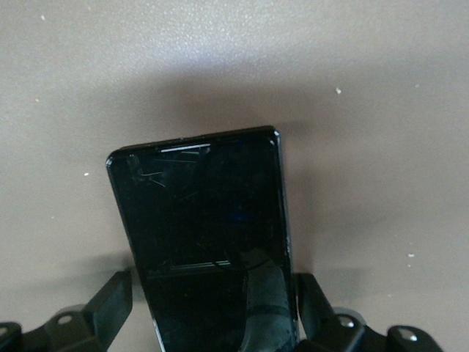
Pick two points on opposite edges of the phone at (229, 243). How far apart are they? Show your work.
Real size ≈ 6.7 cm
Edge pixels: (133, 253), (289, 237)
Size in pixels = sqrt((289 - 133)^2 + (253 - 237)^2) = 157 px
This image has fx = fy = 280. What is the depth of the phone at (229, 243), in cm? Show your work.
Depth = focal length * real size / size in pixels = 280 * 6.7 / 157 = 11.9 cm
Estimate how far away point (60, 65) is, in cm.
11.1
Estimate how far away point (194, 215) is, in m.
0.116
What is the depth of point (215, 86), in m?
0.112
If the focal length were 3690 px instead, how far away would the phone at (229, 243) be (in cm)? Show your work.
Depth = focal length * real size / size in pixels = 3690 * 6.7 / 157 = 157.5 cm
